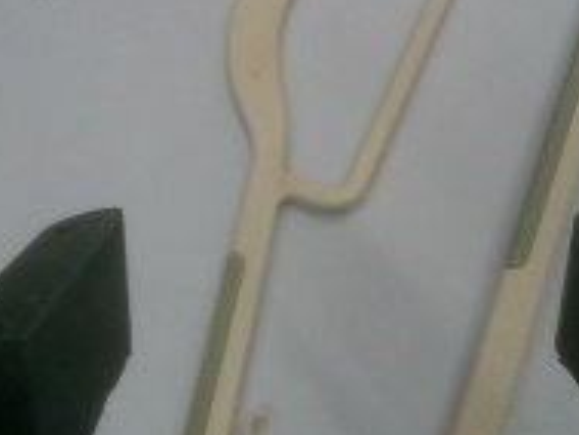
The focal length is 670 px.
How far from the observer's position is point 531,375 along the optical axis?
18.0 cm

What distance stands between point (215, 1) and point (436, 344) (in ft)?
0.468

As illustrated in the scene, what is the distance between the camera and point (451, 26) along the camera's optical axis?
0.749ft

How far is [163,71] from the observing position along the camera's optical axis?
0.749ft

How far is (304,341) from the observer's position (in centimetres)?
18.8

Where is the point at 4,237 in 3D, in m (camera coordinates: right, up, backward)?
(-0.089, -0.006, -0.207)

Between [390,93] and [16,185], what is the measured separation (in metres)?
0.125

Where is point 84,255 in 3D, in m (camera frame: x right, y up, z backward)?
(-0.026, -0.005, -0.084)

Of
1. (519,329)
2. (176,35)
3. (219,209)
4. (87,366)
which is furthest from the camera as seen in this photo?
(176,35)

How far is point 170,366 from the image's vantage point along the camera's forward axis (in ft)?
0.615

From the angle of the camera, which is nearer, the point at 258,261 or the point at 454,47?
the point at 258,261

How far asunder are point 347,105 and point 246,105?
3.3cm

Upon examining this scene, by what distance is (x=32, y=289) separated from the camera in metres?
0.075

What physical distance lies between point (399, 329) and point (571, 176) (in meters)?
0.071

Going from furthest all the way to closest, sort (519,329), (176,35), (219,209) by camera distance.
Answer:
(176,35) → (219,209) → (519,329)

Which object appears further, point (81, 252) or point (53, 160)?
point (53, 160)

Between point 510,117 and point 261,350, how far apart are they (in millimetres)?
107

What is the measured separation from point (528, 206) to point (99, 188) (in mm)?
132

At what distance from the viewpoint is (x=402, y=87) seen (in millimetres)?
219

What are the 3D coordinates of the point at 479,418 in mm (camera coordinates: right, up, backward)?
(50, -53, -176)

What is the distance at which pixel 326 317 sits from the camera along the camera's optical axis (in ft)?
0.625

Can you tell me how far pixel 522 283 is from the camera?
0.189 metres

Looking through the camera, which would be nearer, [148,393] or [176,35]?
[148,393]
